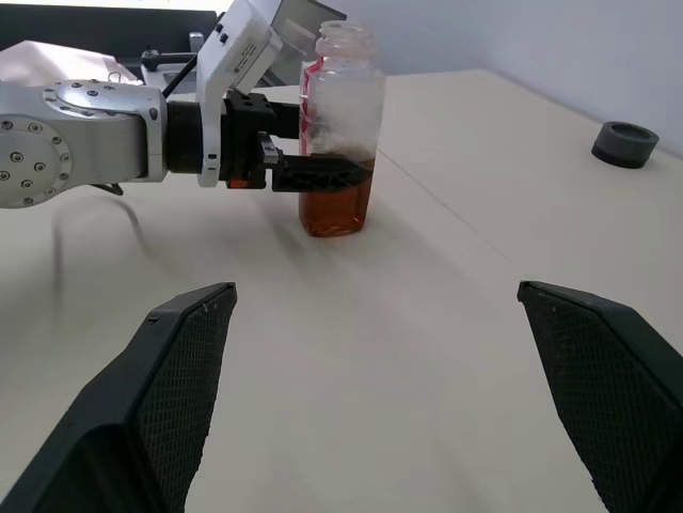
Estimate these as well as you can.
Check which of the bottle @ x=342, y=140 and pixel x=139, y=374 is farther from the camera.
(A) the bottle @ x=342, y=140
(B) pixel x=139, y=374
A
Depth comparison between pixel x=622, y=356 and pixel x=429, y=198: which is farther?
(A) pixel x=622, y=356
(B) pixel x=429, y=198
B
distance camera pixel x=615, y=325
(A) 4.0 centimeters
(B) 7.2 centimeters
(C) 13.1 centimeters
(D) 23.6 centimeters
B
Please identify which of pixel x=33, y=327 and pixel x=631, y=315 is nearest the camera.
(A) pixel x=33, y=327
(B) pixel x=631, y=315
B
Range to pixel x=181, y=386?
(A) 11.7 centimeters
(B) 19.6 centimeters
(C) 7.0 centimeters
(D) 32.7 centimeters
C
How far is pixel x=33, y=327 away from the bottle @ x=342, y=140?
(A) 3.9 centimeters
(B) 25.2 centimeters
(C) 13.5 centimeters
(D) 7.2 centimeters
B
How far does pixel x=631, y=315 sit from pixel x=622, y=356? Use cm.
1.1 centimeters
